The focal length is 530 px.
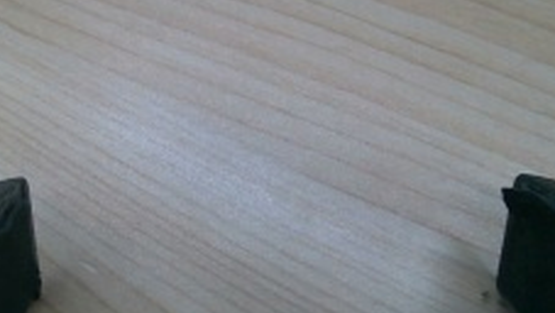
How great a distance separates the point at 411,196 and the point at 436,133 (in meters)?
0.017

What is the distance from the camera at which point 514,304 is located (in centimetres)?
9.6

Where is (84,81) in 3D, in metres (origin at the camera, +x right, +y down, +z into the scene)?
(-0.044, -0.017, 0.117)

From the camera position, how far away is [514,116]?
12.3 centimetres

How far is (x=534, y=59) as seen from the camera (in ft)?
0.431

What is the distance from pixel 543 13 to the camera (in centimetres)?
13.9

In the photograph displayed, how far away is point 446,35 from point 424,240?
54 mm

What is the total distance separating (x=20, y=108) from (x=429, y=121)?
9.0 centimetres

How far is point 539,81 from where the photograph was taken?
0.128m

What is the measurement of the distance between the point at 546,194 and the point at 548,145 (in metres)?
0.046

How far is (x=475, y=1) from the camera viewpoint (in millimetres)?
139

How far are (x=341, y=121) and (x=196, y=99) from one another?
32 mm

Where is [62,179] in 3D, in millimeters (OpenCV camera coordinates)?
(-44, 5, 105)

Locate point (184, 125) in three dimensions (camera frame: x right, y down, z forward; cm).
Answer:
(-2.0, -0.7, 11.4)

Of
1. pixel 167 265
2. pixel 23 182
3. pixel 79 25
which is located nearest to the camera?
pixel 23 182

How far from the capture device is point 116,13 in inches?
5.02

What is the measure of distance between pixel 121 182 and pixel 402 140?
6.0 cm

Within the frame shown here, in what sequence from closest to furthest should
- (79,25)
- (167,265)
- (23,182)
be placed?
(23,182), (167,265), (79,25)

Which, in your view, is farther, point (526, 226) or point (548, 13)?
point (548, 13)

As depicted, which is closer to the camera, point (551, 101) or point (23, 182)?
point (23, 182)

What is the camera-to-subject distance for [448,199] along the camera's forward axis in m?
0.111

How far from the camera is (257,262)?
3.98 inches

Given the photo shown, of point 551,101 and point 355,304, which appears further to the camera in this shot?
point 551,101
